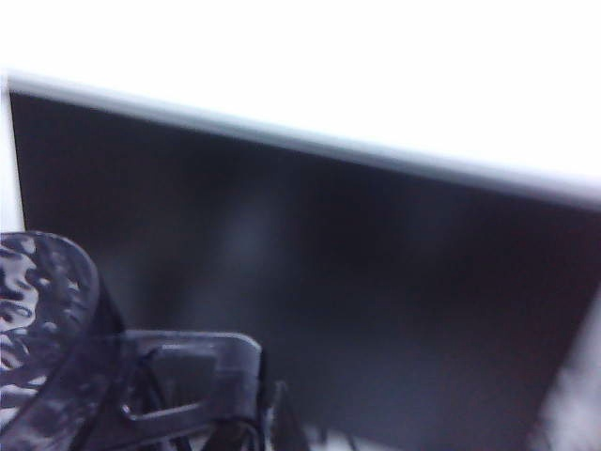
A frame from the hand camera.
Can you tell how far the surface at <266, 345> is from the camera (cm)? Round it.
43
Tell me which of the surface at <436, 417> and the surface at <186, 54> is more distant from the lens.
surface at <436, 417>
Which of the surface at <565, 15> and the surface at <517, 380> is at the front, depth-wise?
surface at <565, 15>
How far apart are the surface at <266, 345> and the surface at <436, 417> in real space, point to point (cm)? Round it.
18
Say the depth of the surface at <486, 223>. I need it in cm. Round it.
32
